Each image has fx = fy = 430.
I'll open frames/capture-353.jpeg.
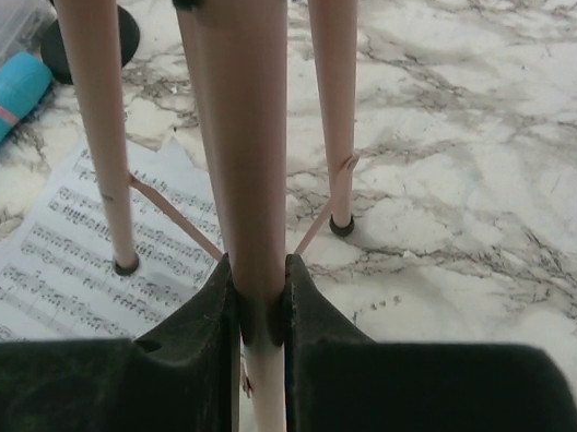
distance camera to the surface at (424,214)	14 in.
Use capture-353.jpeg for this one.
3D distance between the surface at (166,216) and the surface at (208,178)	2 in.
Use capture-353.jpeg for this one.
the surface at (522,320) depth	12 in.
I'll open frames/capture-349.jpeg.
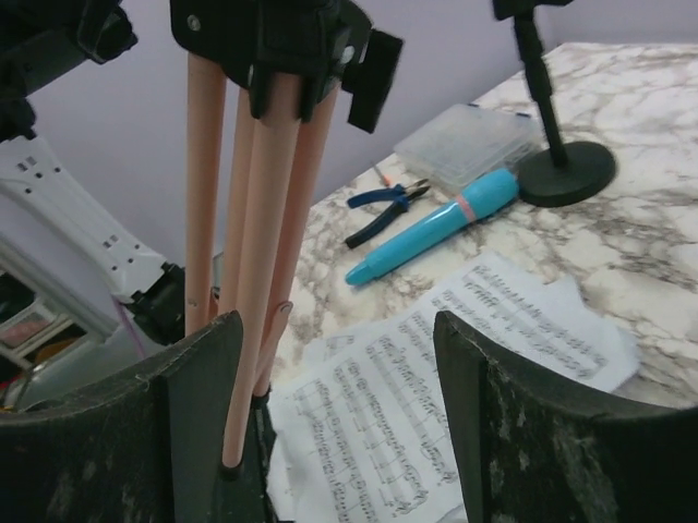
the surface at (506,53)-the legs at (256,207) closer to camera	The legs at (256,207).
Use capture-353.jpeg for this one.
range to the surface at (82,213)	15 in.
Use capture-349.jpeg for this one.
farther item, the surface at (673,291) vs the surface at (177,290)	The surface at (177,290).
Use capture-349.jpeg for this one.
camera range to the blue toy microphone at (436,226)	20 in.
